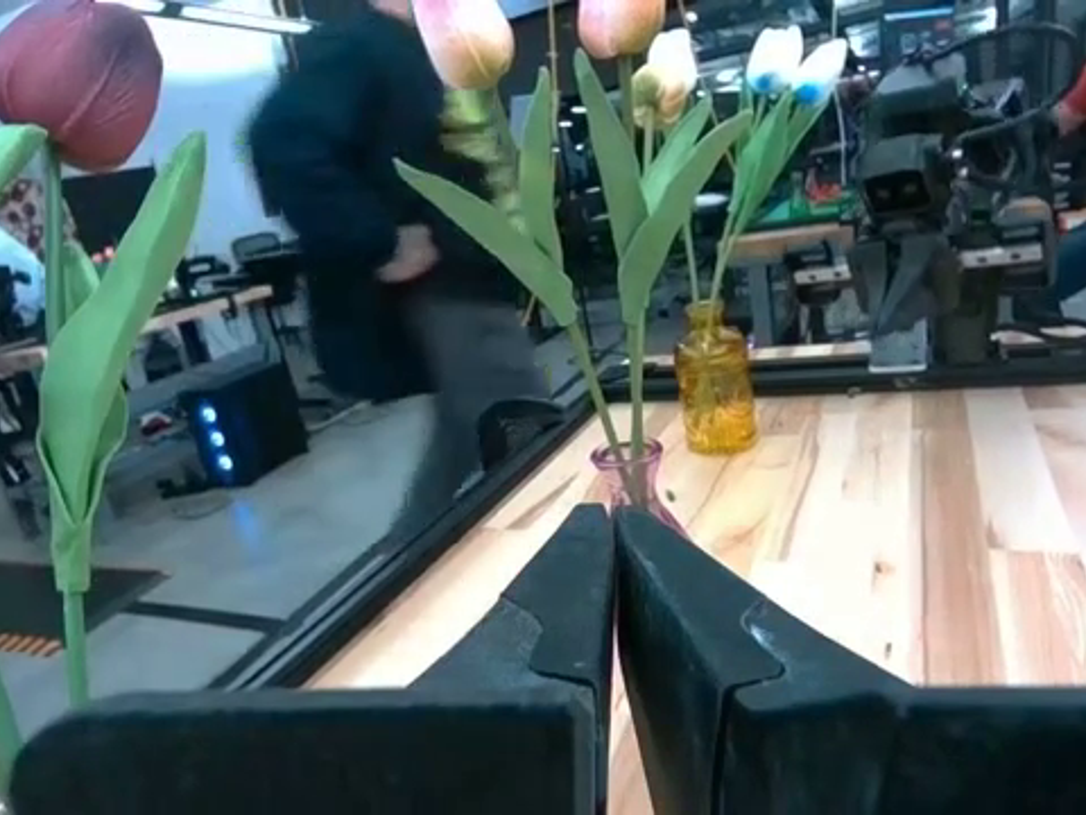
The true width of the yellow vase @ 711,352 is 6 centimeters.
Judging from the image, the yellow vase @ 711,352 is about 13 centimeters long.
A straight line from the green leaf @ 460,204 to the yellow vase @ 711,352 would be 37 centimeters long.
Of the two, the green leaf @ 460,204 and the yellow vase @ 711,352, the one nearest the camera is the green leaf.
